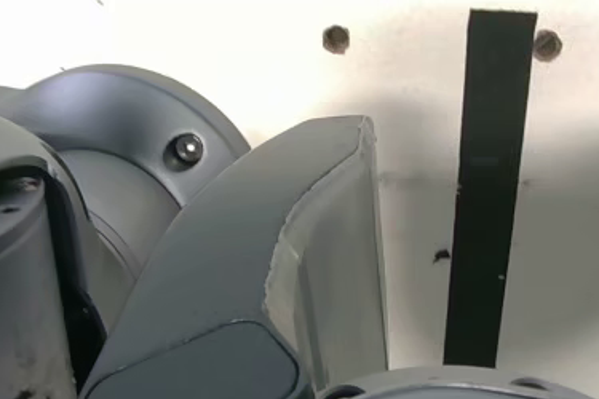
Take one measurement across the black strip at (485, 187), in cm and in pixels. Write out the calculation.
True size ≈ 2.0 cm
Edge pixels: (457, 186), (516, 190)
Apparent size = √((516 - 457)² + (190 - 186)²) = 59 px
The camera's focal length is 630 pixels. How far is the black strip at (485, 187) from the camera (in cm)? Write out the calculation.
Depth = focal length × true size / apparent size = 630 × 2.0 / 59 = 21.4 cm
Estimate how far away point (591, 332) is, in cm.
22.7
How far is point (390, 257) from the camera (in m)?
0.225
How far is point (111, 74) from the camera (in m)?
0.202
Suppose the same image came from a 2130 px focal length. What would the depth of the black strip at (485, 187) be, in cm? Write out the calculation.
Depth = focal length × true size / apparent size = 2130 × 2.0 / 59 = 72.2 cm
